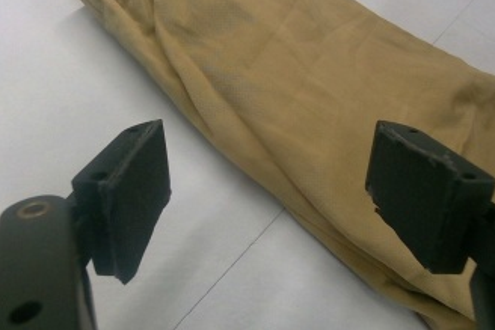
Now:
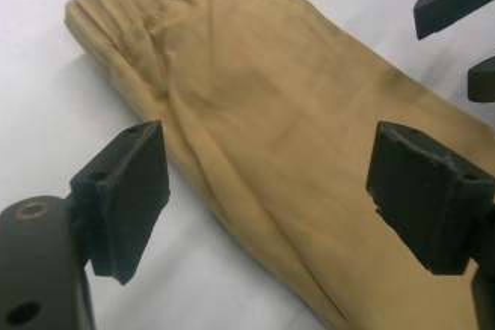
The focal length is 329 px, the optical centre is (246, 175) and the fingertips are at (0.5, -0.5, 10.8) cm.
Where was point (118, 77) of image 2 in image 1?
[110, 16]
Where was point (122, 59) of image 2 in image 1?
[113, 0]
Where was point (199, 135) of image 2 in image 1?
[181, 58]
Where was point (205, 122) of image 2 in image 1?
[188, 48]
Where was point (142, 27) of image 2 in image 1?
out of view
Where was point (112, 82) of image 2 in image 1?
[105, 24]
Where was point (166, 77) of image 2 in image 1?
[152, 12]
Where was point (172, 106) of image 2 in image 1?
[158, 37]
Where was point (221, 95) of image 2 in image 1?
[200, 25]
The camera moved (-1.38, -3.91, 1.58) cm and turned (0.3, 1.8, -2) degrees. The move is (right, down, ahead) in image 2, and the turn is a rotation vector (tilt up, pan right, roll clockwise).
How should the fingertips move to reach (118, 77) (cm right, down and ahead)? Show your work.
Match in image 1: (110, 16)
Lens distortion: small
Corrected for the turn = (110, 16) rotated by (-0.3, -1.8, 2) degrees = (104, 11)
Disparity in y = 11 − 77 = -66 px
Pixels from centre = 11 − 175 = -164 px
Depth = (focal length × move down − pixels from centre × move ahead) ÷ disparity = (329 × (-3.91) − (-164) × 1.58) ÷ (-66) = (-1286.39 − (-259.12)) ÷ (-66) = -1027.27 ÷ (-66) = 15.6 cm
Right of the camera = (x − centre x) × depth ÷ focal length = (118 − 246) × 15.6 ÷ 329 = -6.1 cm
Down from the camera = (y − centre y) × depth ÷ focal length = (77 − 175) × 15.6 ÷ 329 = -4.6 cm
Offset = (right, down, depth) − fingertips = (-6.1, -4.6, 15.6) − (0.5, -0.5, 10.8) = (-6.6, -4.1, 4.8) cm
Would closing now pinch that exact spot? no
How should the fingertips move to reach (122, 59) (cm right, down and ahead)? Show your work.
Match in image 1: (113, 0)
Lens distortion: small
Corrected for the turn = (113, 0) rotated by (-0.3, -1.8, 2) degrees = (107, -5)
Disparity in y = -5 − 59 = -64 px
Pixels from centre = -5 − 175 = -180 px
Depth = (focal length × move down − pixels from centre × move ahead) ÷ disparity = (329 × (-3.91) − (-180) × 1.58) ÷ (-64) = (-1286.39 − (-284.4)) ÷ (-64) = -1001.99 ÷ (-64) = 15.7 cm
Right of the camera = (x − centre x) × depth ÷ focal length = (122 − 246) × 15.7 ÷ 329 = -5.9 cm
Down from the camera = (y − centre y) × depth ÷ focal length = (59 − 175) × 15.7 ÷ 329 = -5.5 cm
Offset = (right, down, depth) − fingertips = (-5.9, -5.5, 15.7) − (0.5, -0.5, 10.8) = (-6.4, -5.0, 4.9) cm
Would closing now pinch that exact spot? no
